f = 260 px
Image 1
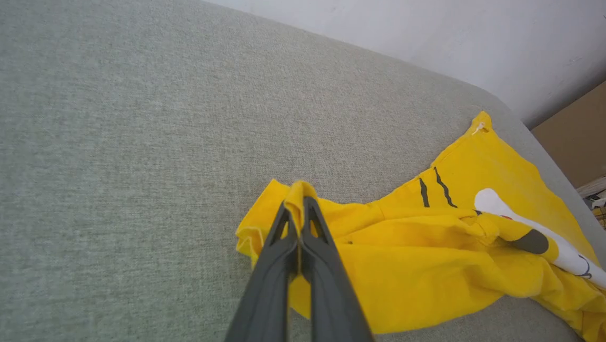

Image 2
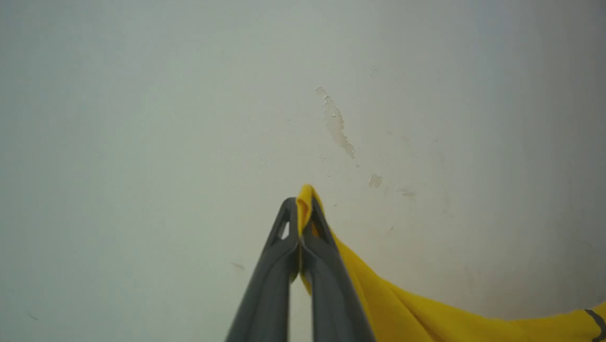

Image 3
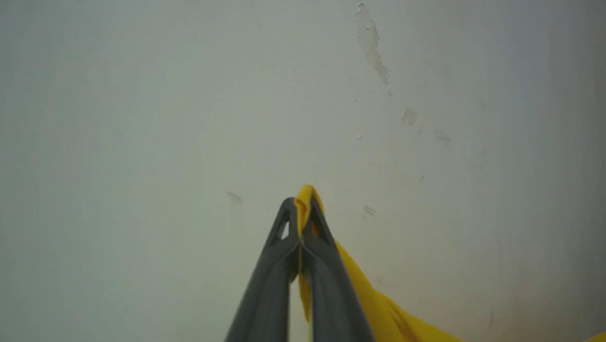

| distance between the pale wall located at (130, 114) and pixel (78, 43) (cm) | 7.2 |
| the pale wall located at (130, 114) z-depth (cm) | 21.9 |
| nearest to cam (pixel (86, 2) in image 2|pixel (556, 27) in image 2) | pixel (86, 2) in image 2 |
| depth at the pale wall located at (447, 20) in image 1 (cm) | 53.1 |
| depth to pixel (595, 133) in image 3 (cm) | 29.9 |
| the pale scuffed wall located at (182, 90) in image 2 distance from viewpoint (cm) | 29.5 |
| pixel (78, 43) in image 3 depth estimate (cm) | 20.9 |
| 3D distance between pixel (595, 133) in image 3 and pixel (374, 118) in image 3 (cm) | 30.1 |
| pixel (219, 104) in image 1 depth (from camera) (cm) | 19.5 |
